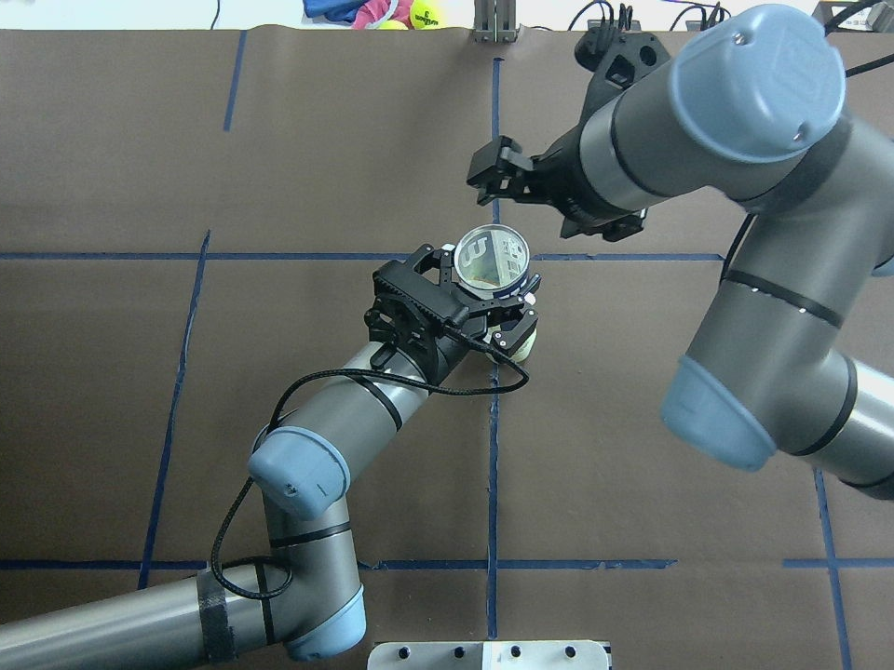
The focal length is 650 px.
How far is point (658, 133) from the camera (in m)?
0.36
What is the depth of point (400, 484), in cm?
78.9
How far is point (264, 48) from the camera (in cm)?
101.2
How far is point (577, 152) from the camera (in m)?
0.46
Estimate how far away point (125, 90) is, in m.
0.99
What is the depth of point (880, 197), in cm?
36.6
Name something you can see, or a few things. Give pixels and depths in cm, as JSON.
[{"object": "aluminium frame post", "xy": [494, 20], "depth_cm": 99.2}, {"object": "spare tennis ball on desk", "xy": [423, 14], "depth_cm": 112.3}, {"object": "pink cloth", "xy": [372, 11], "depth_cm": 116.0}, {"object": "blue cloth", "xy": [341, 12], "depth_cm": 117.1}]
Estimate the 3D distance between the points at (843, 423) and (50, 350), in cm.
91.5
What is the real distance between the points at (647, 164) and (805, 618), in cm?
60.4
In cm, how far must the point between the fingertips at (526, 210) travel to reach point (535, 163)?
10.7
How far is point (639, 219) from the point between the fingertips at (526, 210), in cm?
12.0
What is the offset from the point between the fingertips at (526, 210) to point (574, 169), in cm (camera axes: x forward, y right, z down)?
-16.3, 2.9, 0.2
